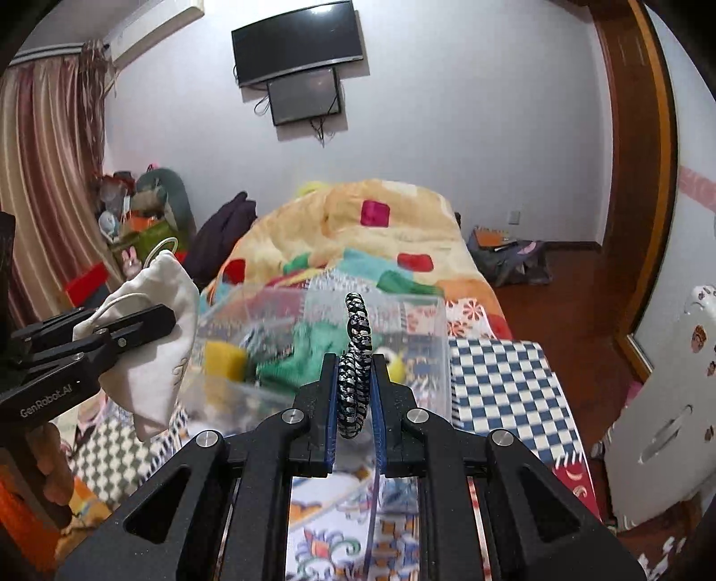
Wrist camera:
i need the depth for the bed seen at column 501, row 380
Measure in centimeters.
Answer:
~26.4cm
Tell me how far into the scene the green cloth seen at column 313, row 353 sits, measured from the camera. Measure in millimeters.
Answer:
~210mm
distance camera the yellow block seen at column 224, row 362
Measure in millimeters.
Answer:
~236mm
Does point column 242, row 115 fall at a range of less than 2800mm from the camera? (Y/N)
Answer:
Y
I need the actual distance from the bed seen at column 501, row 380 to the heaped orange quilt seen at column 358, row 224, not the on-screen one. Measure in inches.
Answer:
~24.9in
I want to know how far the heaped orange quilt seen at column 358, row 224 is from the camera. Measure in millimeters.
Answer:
~797mm
